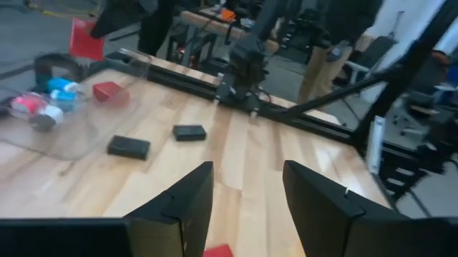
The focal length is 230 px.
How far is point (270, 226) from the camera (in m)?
0.351
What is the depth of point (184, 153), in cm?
43.2
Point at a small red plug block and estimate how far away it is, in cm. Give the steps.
Pixel: (86, 46)
Opposite edges: (85, 57), (90, 21)
Apparent size = √((90 − 85)² + (57 − 21)²) = 36 px
Physical size ≈ 5.6 cm
Depth = focal length × physical size ÷ apparent size = 230 × 5.6 ÷ 36 = 35.8 cm
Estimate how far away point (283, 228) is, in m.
0.357
